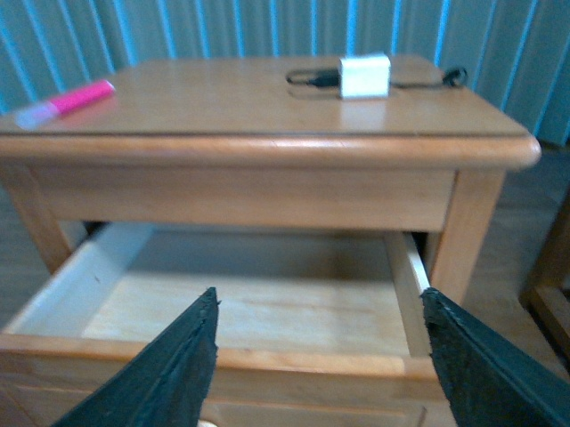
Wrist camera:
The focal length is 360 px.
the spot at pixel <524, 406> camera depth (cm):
6.3
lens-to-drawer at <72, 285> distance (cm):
35.6
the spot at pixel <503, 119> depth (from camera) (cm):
29.2
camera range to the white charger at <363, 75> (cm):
35.2
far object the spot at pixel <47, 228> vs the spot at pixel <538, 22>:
spot at pixel <538, 22>
